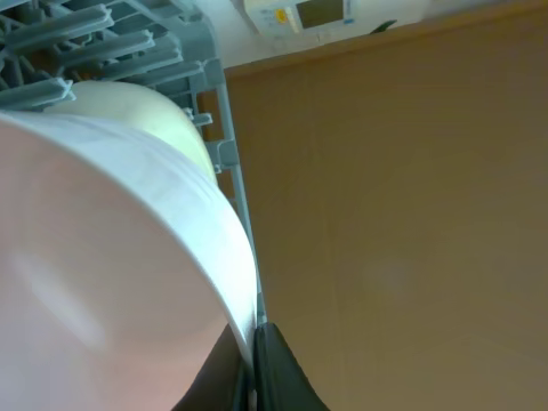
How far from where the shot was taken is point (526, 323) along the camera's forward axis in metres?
0.632

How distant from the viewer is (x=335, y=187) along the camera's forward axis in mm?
650

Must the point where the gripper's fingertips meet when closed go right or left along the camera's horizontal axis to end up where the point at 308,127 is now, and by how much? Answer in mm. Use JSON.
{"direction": "right", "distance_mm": 66}

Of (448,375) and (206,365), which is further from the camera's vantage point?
(448,375)

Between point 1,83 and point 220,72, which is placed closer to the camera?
point 1,83

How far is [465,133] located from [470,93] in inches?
2.48

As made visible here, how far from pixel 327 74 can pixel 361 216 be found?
0.248 meters

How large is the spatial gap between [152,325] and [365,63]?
1.942 ft

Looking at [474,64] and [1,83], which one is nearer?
[1,83]

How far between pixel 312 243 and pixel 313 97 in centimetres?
25.4

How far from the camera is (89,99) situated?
213mm

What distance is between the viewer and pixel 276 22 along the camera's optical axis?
0.448 m

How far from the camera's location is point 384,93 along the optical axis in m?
0.624

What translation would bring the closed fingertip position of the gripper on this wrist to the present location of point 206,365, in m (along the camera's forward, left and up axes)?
(-0.027, 0.006, 0.005)

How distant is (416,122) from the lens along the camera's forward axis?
2.043 feet

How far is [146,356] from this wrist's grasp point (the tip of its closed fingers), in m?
0.071

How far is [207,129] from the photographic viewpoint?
1.463ft

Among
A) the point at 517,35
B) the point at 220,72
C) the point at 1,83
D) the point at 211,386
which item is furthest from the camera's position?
the point at 517,35

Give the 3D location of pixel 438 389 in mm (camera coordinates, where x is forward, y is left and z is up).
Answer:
(661, -286, -321)

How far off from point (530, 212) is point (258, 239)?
0.442 m

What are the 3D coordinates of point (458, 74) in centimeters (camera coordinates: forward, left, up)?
(60.7, -29.2, 20.8)

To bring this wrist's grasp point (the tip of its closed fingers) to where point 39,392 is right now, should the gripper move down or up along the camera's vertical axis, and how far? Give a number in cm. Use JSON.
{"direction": "down", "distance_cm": 3.6}

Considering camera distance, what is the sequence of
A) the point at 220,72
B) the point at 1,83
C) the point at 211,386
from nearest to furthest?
the point at 211,386
the point at 1,83
the point at 220,72

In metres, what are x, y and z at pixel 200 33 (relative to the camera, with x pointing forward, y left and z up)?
(0.413, 0.084, 0.195)

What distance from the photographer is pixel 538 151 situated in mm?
604

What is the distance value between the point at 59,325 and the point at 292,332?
58.5cm

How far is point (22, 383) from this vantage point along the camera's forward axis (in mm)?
131
